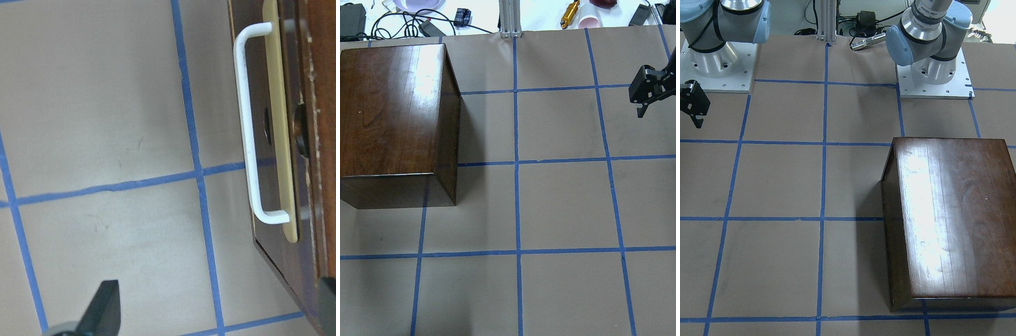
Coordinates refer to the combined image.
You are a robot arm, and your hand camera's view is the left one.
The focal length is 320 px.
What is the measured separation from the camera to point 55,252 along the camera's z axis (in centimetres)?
44.4

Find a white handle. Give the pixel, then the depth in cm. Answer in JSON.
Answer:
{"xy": [245, 118], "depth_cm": 26.8}

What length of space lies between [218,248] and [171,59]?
259 mm

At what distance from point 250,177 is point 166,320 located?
0.962 ft

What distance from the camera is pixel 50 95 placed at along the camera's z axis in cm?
41.0

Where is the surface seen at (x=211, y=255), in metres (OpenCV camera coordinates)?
(0.061, 0.123, 0.451)

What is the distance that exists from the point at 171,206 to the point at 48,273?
0.187 metres

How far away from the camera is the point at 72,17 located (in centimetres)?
39.5

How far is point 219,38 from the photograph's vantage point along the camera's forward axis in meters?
0.403

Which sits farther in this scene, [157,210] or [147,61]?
[157,210]

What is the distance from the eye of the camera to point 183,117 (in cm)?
41.9

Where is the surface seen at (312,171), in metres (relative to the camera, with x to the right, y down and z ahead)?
(0.103, 0.003, 0.224)

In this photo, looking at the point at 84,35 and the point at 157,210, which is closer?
the point at 84,35

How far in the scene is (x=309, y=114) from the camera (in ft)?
0.705

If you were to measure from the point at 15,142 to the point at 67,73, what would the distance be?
0.108 m

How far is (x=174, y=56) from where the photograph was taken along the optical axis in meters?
0.406

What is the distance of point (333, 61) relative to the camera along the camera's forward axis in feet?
0.672
